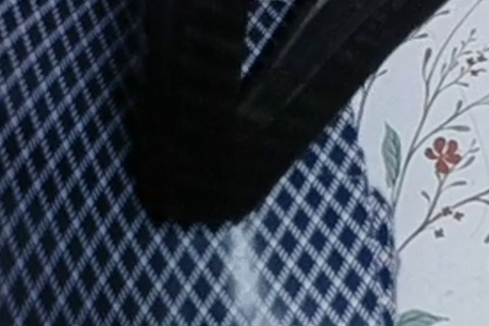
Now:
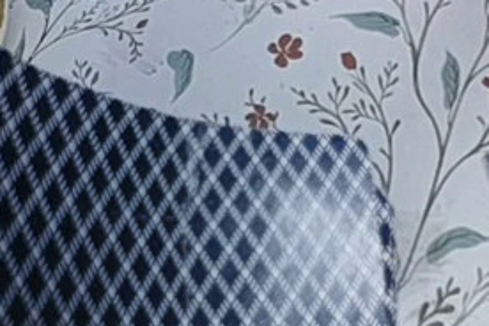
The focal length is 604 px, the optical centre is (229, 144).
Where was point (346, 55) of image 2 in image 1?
hidden
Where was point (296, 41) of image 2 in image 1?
hidden
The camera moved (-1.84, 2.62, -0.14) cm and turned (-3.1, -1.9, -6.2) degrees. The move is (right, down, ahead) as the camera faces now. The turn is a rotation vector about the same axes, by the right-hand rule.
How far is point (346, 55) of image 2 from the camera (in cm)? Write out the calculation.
In image 1: hidden, so can't triangulate
Estimated depth ≈ 25.9 cm
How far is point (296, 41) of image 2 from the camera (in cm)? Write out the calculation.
In image 1: hidden, so can't triangulate
Estimated depth ≈ 26.8 cm
